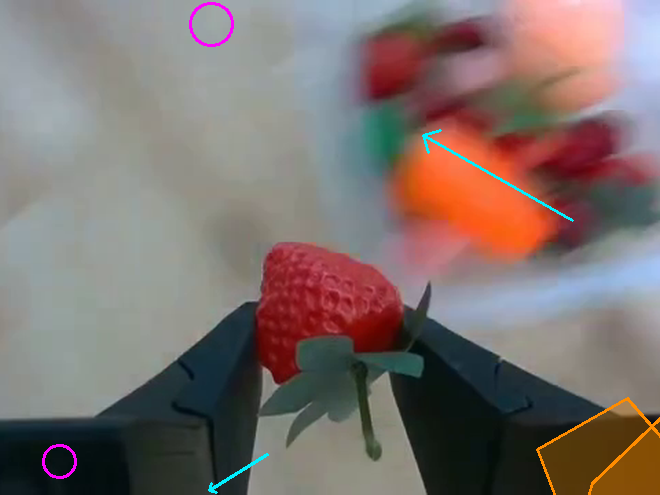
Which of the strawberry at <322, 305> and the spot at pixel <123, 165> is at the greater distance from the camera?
The spot at pixel <123, 165>.

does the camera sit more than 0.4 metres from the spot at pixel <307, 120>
Nope.

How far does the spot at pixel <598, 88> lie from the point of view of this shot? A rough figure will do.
0.22 metres.

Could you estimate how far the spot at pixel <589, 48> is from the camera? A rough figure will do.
0.22 metres.

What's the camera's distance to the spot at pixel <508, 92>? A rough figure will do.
0.23 metres.

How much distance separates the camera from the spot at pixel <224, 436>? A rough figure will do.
0.06 metres.

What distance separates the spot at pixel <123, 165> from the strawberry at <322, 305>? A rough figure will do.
0.18 metres.

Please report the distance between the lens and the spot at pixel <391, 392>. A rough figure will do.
0.22 metres.

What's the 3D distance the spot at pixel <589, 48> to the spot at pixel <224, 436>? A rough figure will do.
0.24 metres.

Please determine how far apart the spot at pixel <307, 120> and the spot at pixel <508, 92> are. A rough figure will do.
0.10 metres.

